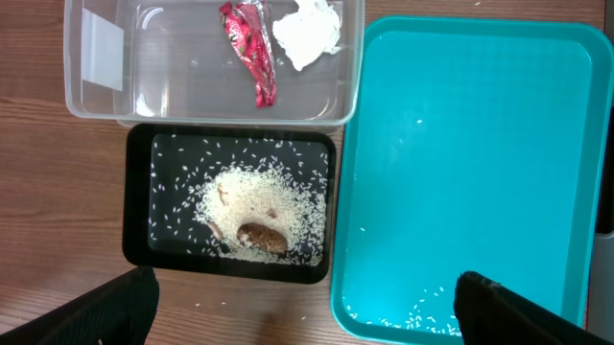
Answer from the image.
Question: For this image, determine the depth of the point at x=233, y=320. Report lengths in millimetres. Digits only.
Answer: 432

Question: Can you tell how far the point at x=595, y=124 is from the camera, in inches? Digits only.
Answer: 14.6

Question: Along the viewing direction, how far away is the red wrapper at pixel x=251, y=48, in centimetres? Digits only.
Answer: 39.0

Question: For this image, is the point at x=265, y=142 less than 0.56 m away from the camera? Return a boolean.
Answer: true

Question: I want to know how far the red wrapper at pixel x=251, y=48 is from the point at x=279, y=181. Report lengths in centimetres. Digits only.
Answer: 17.3

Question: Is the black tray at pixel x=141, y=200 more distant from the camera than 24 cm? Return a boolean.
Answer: true

